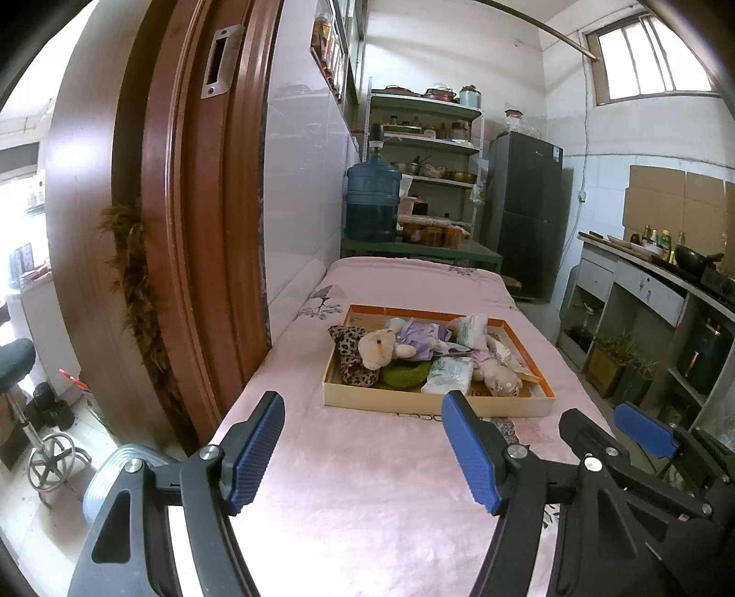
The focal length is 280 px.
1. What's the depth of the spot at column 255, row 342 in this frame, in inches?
14.7 in
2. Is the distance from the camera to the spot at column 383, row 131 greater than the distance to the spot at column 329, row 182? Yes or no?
yes
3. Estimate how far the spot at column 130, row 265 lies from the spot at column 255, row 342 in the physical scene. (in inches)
8.6 in
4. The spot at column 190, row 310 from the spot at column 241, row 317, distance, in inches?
2.6 in
